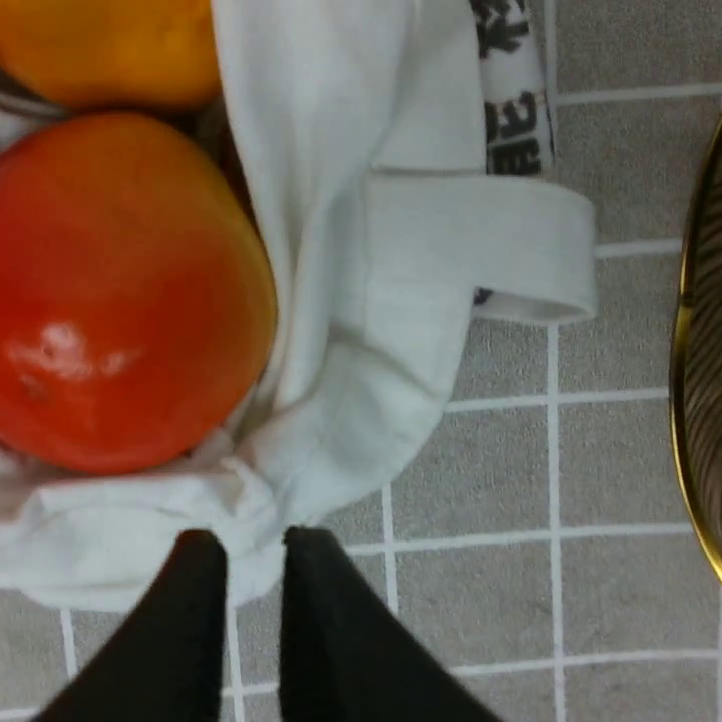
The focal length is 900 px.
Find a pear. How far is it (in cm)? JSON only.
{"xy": [92, 45], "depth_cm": 16.0}
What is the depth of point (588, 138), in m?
0.241
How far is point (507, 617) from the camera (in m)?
0.265
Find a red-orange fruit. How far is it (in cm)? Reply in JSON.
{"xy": [97, 292], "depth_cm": 16.4}
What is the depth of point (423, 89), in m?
0.168
